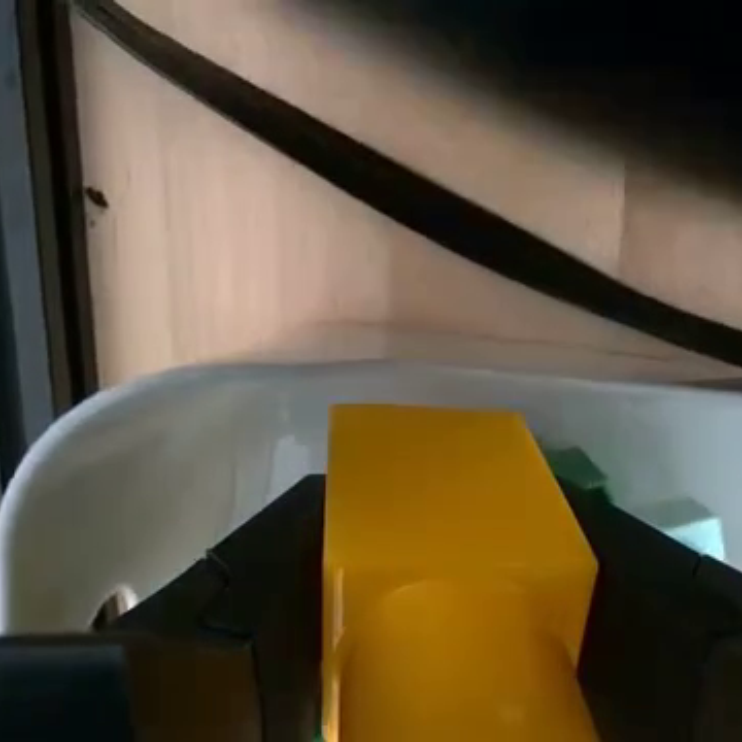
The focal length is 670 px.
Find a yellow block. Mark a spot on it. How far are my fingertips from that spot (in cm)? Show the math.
Where the fingertips would meet: at (428, 494), depth ≈ 11.0 cm
Yellow block: at (458, 557), depth ≈ 7.1 cm
Ahead = object depth - fingertip depth = 7.1 - 11.0 = -3.9 cm
Right of the fingertips ≈ 0.0 cm
Down from the fingertips ≈ 0.0 cm
Total distance = √(ahead² + right² + down²) = √((-3.9)² + 0.0² + 0.0²) = 3.9 cm
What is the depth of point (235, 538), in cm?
8.0
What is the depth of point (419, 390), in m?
0.12
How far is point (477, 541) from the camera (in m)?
0.07
